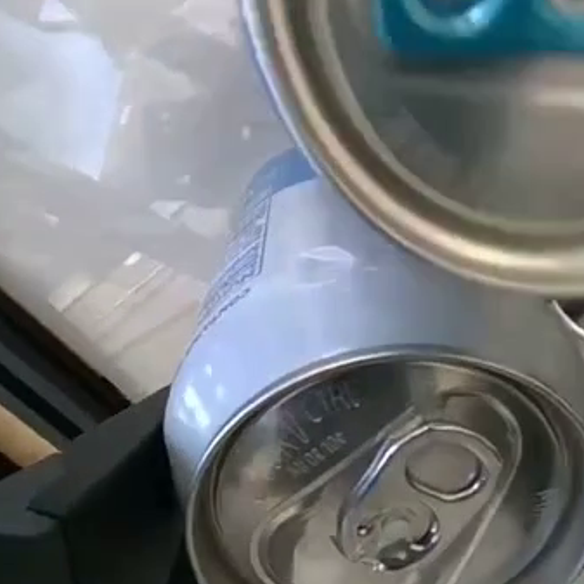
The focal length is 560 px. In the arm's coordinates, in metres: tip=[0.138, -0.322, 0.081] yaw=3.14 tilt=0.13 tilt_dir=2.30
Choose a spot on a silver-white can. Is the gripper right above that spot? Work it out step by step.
Silver-white can: at (385, 449)
Where the gripper would land: (378, 409)
Error right in the image ≈ -0.006 m
Error up in the image ≈ 0.021 m (as if seen from straight overhead; perspective puts the point's pixel below the landing spot)
Image right, in the arm's axes = (cos(yaw), sin(yaw)) = (cos(3.14), sin(3.14)) = (-1.000, 0.002)
Image up, in the arm's axes = (-sin(yaw), cos(yaw)) = (-0.002, -1.000)
Move = error right * image right + error up * image up = -0.006 * (-1.000, 0.002) + 0.021 * (-0.002, -1.000) = (0.006, -0.021) m
New position = tip + move = (0.138, -0.322) + (0.006, -0.021) = (0.144, -0.343) m
Length of the move = sqrt(0.006^2 + (-0.021)^2) = 0.022 m
Lined up (within 0.02 m)? 0.022 >= 0.02, so no
